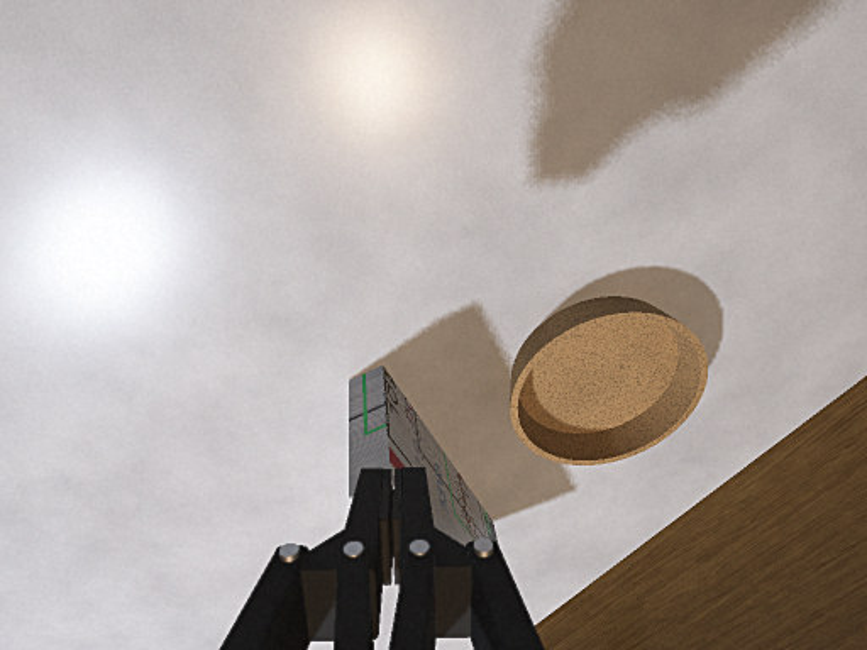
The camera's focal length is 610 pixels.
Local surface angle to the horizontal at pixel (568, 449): 76 deg
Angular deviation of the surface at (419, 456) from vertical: 0 deg
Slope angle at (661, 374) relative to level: 0 deg
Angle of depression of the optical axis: 54 deg
